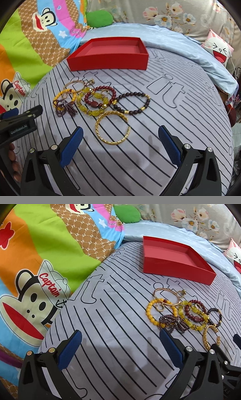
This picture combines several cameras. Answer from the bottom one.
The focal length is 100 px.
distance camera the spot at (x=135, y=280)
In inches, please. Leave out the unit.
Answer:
8.7
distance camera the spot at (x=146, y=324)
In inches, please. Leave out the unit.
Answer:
6.1
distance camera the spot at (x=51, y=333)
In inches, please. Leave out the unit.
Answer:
5.7
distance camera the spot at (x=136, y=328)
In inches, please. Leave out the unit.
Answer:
6.0
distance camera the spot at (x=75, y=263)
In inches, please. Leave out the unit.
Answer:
10.0
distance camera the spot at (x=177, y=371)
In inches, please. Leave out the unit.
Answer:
3.9
